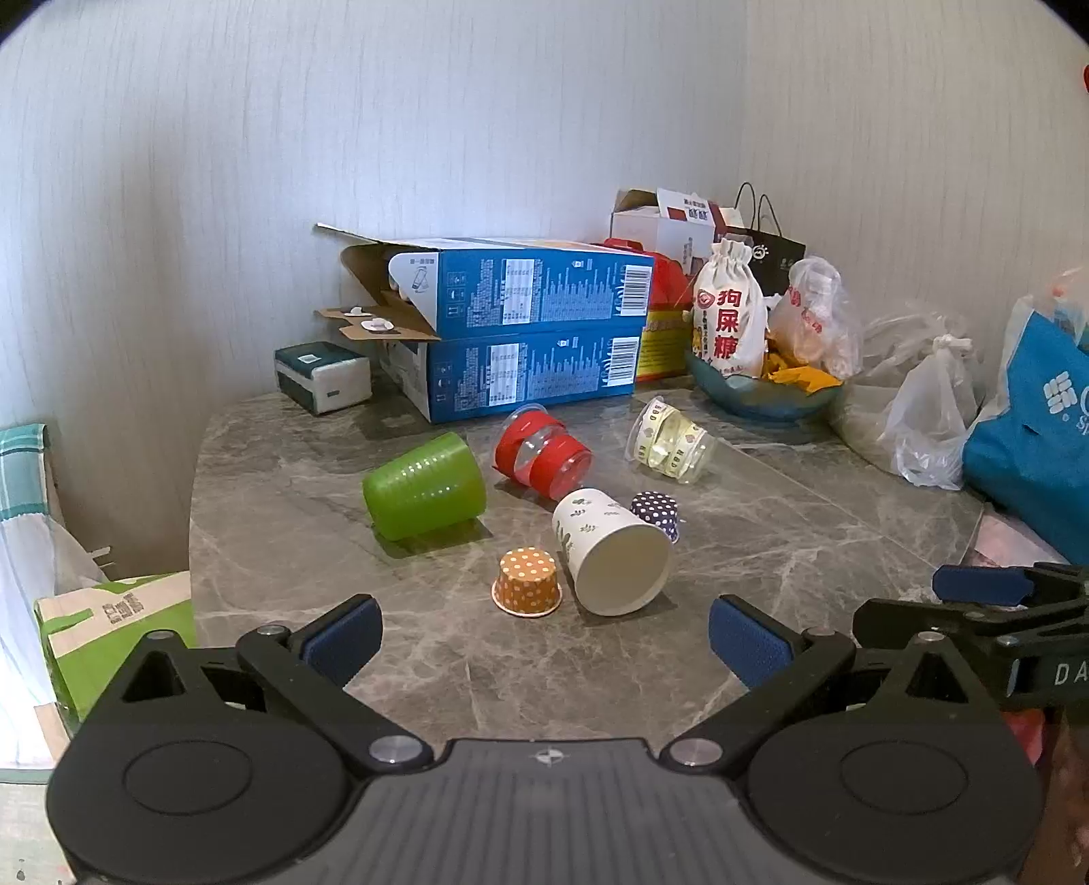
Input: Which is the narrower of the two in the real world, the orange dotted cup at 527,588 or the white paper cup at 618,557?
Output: The orange dotted cup
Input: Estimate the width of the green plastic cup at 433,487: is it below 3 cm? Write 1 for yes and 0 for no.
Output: 0
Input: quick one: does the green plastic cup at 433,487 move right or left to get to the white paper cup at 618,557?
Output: Right
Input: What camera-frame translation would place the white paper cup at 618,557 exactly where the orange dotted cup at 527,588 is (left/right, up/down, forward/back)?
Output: 5.8 cm to the left, 2.2 cm down, 0.9 cm forward
